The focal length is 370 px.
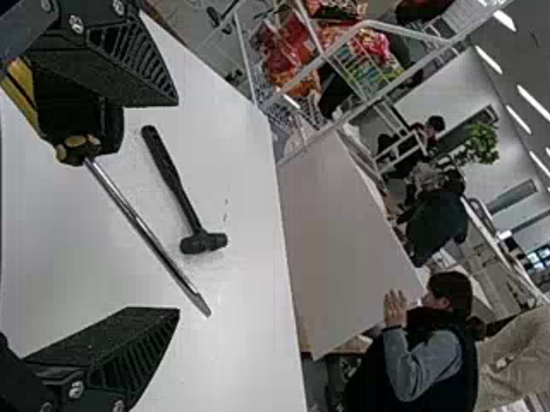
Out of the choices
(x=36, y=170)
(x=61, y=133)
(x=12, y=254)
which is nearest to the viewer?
(x=61, y=133)

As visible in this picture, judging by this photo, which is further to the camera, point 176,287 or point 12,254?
point 176,287

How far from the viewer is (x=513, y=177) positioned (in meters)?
6.610

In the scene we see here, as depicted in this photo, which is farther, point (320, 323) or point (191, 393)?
point (320, 323)

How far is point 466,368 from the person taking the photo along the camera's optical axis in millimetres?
1231

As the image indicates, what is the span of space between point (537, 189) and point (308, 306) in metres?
6.947

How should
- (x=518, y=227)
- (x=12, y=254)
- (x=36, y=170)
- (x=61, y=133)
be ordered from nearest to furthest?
(x=61, y=133)
(x=12, y=254)
(x=36, y=170)
(x=518, y=227)

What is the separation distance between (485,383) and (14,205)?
64.56 inches

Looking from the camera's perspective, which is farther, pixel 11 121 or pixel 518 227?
pixel 518 227

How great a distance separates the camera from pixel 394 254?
153.9 centimetres

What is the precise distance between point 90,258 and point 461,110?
714.6 centimetres

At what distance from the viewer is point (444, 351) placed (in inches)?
48.11

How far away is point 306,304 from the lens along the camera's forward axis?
171.9 centimetres

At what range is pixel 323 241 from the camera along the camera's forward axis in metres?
1.741

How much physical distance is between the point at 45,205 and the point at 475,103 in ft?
23.779

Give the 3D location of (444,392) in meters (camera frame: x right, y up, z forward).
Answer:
(0.578, -0.639, 1.219)

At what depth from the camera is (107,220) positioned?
0.449 metres

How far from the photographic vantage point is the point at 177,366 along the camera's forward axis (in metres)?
0.410

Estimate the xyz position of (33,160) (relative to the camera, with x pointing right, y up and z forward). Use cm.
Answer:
(-25.5, 4.9, 42.2)

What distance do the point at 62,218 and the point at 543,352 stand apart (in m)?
1.663

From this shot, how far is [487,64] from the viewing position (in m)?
6.116

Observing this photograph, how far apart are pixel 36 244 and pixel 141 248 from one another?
0.364 feet

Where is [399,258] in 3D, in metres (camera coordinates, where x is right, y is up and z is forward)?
(0.524, -0.221, 1.527)
